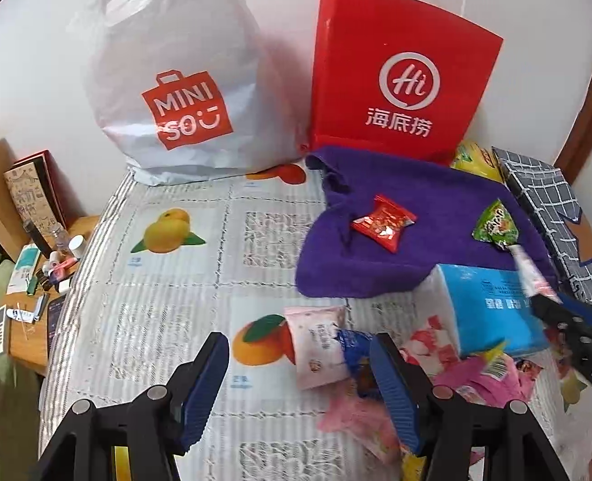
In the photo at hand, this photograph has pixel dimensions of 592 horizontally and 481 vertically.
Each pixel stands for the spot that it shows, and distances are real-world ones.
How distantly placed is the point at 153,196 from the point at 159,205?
0.027 meters

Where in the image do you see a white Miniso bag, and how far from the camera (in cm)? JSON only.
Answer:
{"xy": [178, 89], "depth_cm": 25.1}

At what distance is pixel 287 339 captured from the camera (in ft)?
0.739

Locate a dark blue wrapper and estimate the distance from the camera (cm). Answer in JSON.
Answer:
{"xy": [356, 349], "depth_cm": 19.2}

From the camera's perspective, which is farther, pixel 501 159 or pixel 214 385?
pixel 501 159

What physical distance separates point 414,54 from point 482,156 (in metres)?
0.262

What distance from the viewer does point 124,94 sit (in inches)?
9.56

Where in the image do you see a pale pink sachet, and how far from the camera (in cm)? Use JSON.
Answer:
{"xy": [318, 342], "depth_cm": 20.6}

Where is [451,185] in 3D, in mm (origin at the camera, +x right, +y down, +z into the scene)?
(247, -93, 390)

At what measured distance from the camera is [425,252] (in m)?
0.299

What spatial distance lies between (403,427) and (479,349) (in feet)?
0.511

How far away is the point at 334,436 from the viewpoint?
0.172 meters

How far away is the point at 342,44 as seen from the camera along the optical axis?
26.6 cm

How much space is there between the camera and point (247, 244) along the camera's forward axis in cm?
29.0

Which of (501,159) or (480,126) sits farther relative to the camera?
(480,126)

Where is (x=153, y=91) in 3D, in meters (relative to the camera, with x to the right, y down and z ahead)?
(-0.157, -0.170, 0.247)

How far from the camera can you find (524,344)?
173 mm

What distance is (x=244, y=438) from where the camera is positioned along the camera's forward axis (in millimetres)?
167

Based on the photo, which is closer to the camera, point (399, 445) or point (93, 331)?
point (399, 445)

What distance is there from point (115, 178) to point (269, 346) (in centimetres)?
52.2

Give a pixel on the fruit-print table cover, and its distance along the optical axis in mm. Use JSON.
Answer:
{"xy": [169, 315], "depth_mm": 229}
